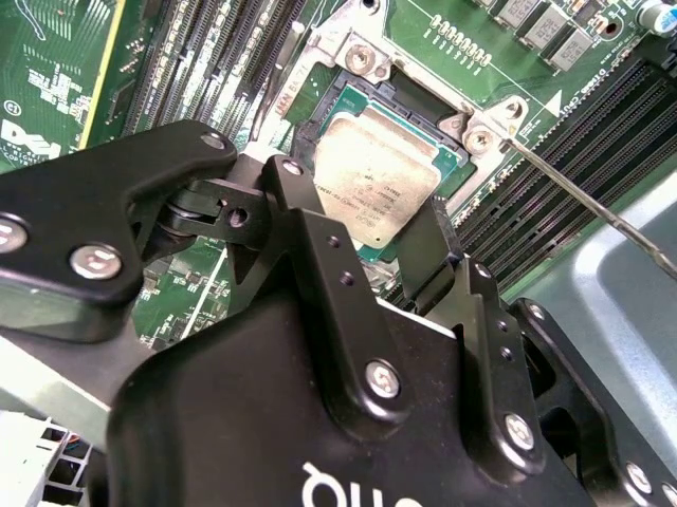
The camera is separated from the cpu at (376, 180) by 14.5 centimetres.
From the viewpoint of this photo, the point at (671, 410) is 12.1 centimetres away.
The distance from the camera to the point at (450, 467) comes out to 6.8 centimetres.
